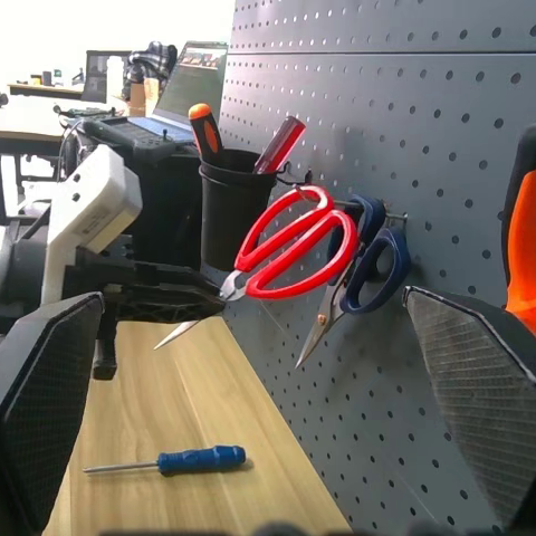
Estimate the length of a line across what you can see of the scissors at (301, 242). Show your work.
Physical span ≈ 8.2 cm
Edges: (248, 294), (336, 210)
Span in pixels = √((336 − 248)² + (294 − 210)²) = 122 px
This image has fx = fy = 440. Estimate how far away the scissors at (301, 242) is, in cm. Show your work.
Depth = focal length × physical span ÷ span in pixels = 440 × 8.2 ÷ 122 = 29.6 cm
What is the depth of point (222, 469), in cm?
43.0
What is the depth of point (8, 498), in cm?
6.4
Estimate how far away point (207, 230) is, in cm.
47.5
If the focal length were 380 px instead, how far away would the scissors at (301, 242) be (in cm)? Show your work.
Depth = focal length × physical span ÷ span in pixels = 380 × 8.2 ÷ 122 = 25.5 cm
